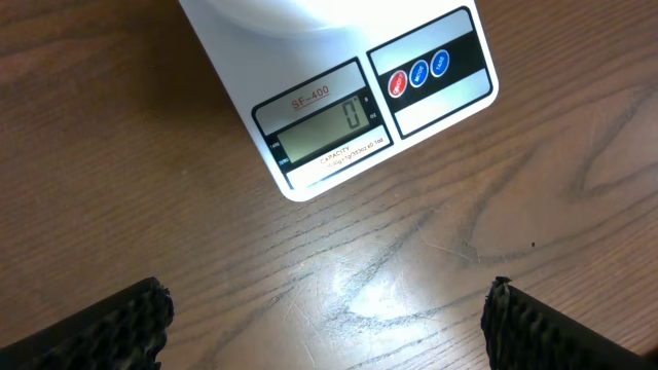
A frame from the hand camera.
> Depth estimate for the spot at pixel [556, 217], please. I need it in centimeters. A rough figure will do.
Around 24 centimeters.
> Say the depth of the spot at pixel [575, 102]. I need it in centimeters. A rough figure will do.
About 23 centimeters.
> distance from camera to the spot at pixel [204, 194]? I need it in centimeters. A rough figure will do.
The camera is 21 centimeters from the spot at pixel [204, 194].
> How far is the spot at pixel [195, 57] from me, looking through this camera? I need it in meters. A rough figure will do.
Its depth is about 0.20 meters.
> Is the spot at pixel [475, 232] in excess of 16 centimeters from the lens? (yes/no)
yes
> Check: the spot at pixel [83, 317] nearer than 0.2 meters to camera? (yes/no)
yes
